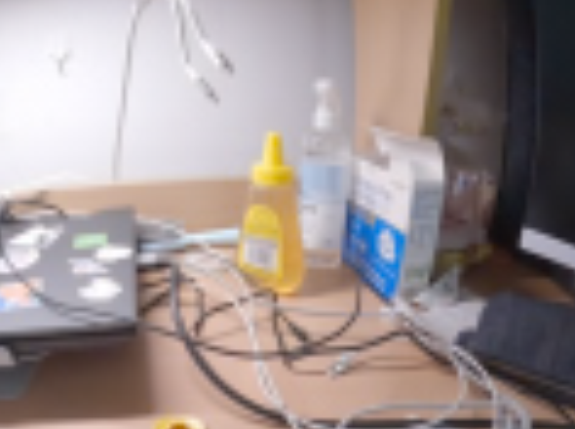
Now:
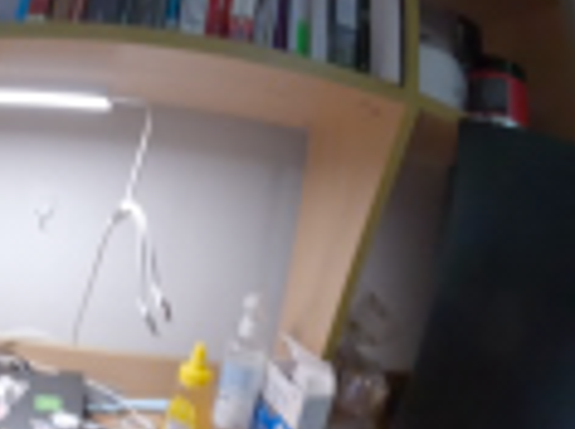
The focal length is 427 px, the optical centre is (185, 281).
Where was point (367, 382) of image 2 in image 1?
[474, 178]
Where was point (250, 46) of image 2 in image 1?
out of view
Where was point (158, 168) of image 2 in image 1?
out of view
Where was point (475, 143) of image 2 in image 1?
out of view
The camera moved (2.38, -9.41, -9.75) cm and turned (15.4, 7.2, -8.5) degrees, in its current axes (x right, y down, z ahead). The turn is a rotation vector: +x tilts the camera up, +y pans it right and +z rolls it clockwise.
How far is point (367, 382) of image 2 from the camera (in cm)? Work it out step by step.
Same point in image 1: (474, 178)
Lens distortion: too large to triangulate
Estimated depth ≈ 51.4 cm
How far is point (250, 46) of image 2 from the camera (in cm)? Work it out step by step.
Same point in image 1: out of view, so can't triangulate
Estimated depth ≈ 33.1 cm
